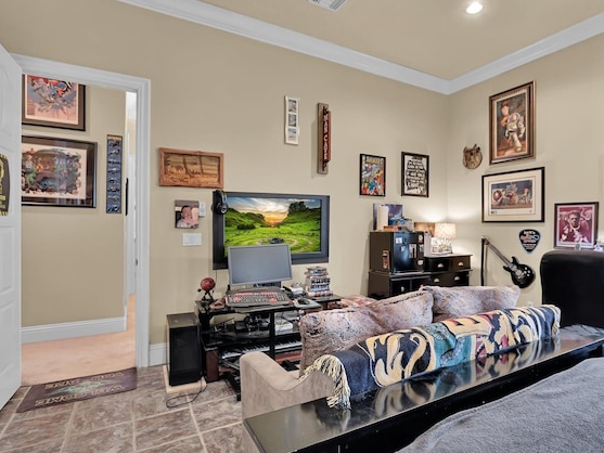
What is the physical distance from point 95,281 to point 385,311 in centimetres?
378

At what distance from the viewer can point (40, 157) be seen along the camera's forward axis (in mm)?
3921

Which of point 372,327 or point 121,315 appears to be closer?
point 372,327

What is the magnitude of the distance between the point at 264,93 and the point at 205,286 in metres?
2.04

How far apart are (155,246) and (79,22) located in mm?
1926

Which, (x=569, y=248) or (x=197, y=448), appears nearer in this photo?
(x=197, y=448)

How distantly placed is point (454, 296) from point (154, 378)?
99.2 inches

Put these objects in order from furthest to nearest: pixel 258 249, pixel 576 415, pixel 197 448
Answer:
pixel 258 249
pixel 197 448
pixel 576 415

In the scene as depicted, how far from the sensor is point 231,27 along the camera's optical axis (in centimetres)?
355

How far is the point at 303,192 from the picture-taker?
12.9ft

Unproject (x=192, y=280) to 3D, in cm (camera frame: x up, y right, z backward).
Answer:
(-50, -102, -341)

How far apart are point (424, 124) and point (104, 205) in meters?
4.16

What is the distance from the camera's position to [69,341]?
12.8ft

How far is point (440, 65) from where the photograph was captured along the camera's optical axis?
4526mm

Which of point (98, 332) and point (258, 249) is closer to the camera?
point (258, 249)

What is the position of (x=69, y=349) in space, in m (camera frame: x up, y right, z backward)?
(-1.22, -2.30, -3.70)

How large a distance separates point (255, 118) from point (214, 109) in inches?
16.4

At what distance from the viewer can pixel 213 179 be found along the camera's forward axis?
3.47 metres

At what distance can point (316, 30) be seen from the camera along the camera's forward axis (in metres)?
3.77

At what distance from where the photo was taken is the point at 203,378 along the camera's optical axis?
300cm

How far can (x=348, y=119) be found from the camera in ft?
13.9

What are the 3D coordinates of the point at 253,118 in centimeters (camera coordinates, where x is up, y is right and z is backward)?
(110, -49, -368)

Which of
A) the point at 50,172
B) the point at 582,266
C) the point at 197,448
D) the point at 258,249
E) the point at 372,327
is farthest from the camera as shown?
the point at 50,172
